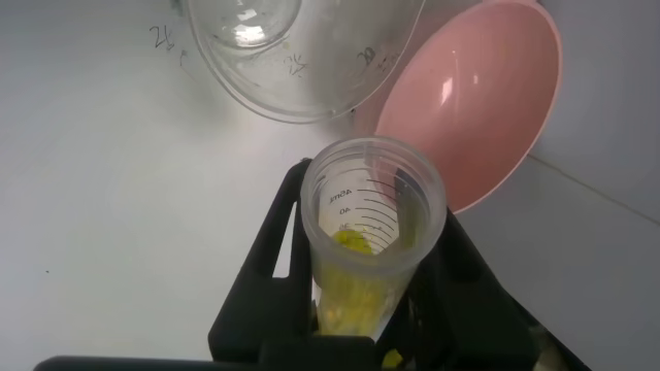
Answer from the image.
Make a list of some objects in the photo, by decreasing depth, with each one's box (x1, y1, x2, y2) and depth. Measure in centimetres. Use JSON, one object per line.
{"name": "pink plastic bowl", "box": [375, 0, 562, 212], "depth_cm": 26.8}
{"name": "clear glass bowl", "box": [188, 0, 425, 124], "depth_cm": 22.1}

